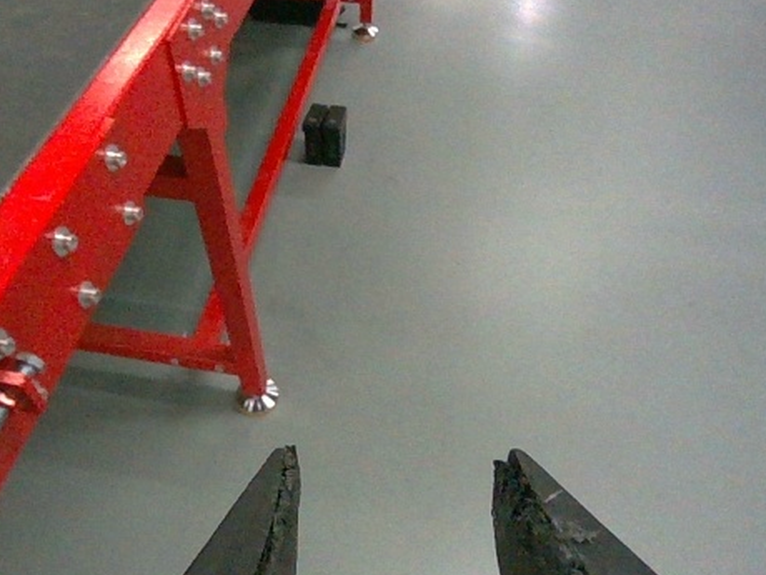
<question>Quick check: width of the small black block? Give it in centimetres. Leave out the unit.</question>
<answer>10</answer>
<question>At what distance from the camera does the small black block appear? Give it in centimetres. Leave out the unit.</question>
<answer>163</answer>
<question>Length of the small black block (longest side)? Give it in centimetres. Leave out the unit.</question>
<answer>15</answer>
